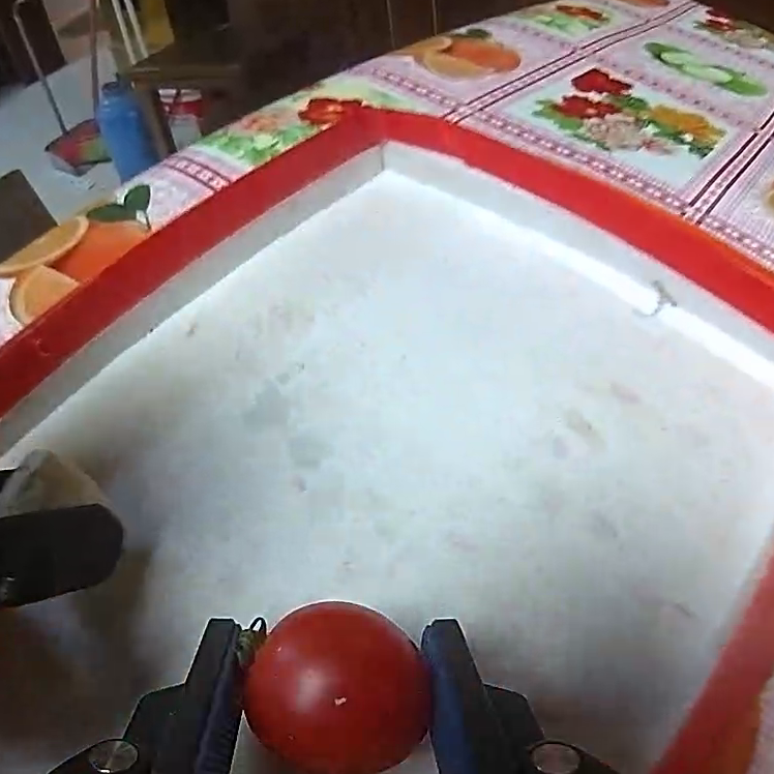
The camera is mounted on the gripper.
**Question:** Which is nearer to us in this shot, the red tomato @ 337,691 or the red-rimmed white tray @ 423,369? Use a full sentence.
**Answer:** Weighing the red tomato @ 337,691 against the red-rimmed white tray @ 423,369 for camera distance, the nearer is the red tomato.

**Question:** With the gripper opened to 0.7 inches, will the red tomato @ 337,691 fit between the fingers?
**Answer:** no

